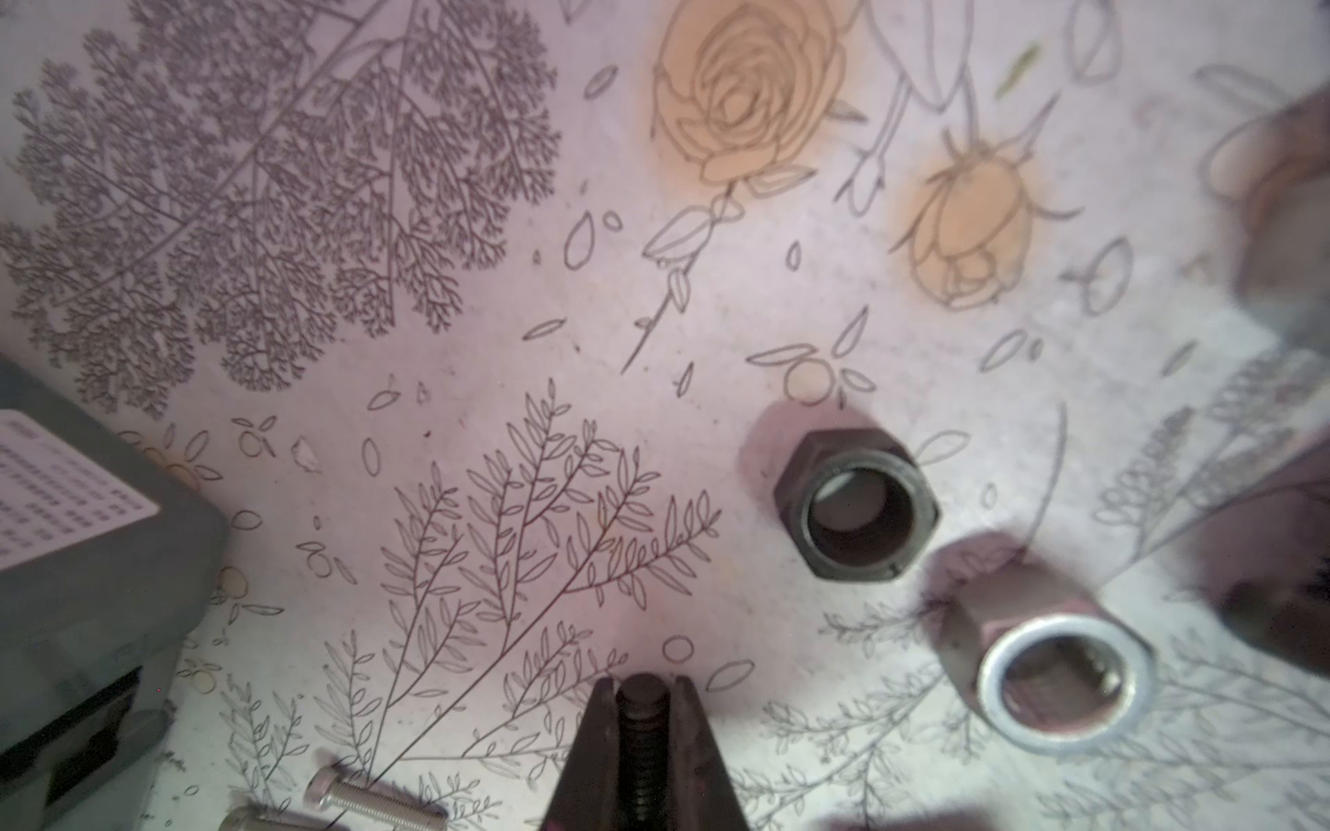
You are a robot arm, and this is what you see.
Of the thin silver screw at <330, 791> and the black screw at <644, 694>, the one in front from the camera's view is the black screw.
